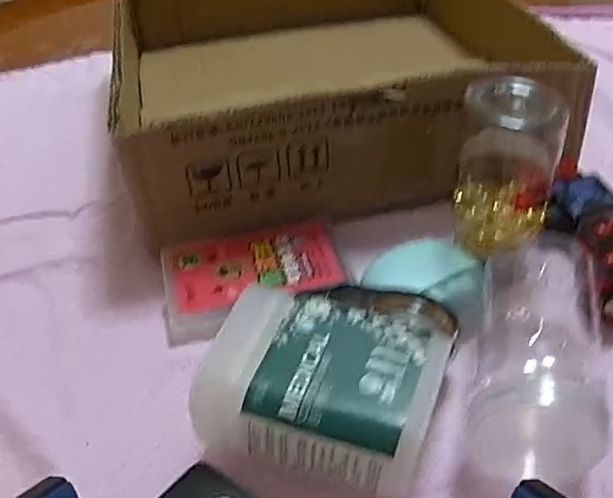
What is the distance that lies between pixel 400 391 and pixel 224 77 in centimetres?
29.9

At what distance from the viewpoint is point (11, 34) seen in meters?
0.603

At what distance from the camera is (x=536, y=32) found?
1.208 ft

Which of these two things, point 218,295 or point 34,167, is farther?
point 34,167

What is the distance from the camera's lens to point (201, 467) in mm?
232

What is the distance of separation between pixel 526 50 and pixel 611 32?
215 mm

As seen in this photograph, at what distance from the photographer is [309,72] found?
447 millimetres

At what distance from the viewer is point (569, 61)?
0.340 metres

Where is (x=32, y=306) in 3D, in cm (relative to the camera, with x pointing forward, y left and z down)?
(30.8, 13.7, 2.6)

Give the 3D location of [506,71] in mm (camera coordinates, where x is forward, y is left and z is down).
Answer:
(306, -97, -89)

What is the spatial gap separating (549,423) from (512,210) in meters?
0.102

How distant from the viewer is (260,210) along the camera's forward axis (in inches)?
12.76

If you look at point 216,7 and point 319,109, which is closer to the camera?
point 319,109

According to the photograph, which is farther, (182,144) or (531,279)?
(182,144)

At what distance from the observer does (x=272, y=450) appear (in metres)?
0.220

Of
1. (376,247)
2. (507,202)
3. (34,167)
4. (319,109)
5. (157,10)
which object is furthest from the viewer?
(157,10)

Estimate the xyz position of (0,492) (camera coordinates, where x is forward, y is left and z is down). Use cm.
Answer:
(23.1, 12.4, 9.5)

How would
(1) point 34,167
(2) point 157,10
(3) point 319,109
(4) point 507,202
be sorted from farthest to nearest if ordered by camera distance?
(2) point 157,10
(1) point 34,167
(3) point 319,109
(4) point 507,202

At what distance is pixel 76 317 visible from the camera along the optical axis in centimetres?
30.1

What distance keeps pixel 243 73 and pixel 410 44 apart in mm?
129

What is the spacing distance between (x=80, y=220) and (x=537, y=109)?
0.246 m

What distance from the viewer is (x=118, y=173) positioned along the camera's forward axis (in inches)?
15.26

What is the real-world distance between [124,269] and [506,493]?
8.26 inches
